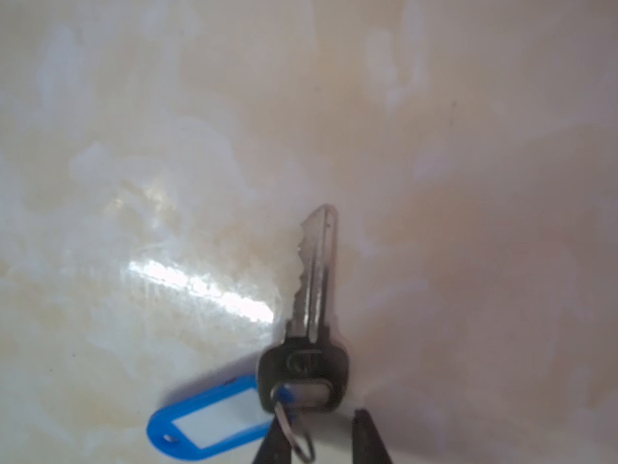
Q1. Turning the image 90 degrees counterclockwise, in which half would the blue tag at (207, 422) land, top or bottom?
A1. bottom

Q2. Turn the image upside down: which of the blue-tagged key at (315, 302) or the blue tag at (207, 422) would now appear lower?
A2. the blue-tagged key

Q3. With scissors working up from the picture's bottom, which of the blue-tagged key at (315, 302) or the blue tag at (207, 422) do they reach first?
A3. the blue tag

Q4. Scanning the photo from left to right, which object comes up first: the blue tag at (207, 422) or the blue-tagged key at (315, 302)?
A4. the blue tag

